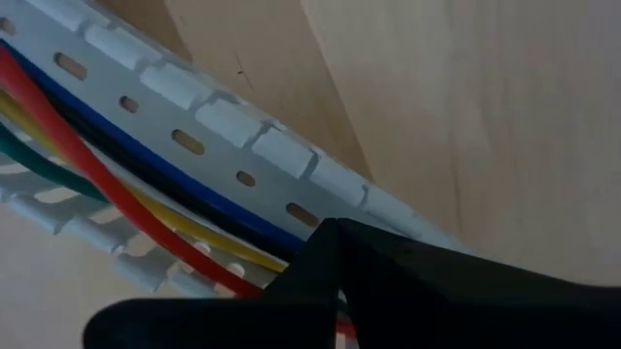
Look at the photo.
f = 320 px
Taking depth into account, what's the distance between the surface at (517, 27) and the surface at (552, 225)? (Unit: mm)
73 mm
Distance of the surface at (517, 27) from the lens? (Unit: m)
0.105 m
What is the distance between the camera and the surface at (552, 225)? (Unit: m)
0.117 m
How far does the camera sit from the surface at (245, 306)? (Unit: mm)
34 mm
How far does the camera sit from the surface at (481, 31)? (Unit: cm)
10.6 cm
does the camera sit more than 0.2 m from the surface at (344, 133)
No
